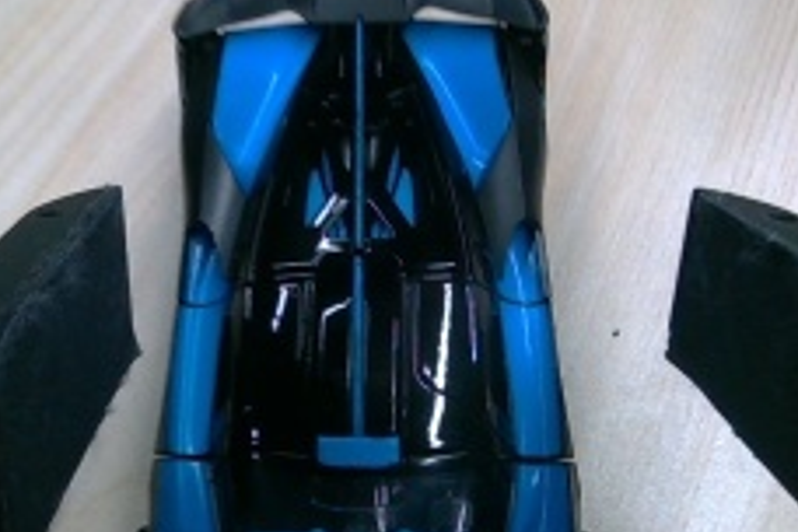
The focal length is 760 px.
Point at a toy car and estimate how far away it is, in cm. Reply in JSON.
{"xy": [365, 477], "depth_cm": 11.2}
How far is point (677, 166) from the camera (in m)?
0.16
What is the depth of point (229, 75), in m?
0.14
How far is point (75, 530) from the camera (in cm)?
13.5
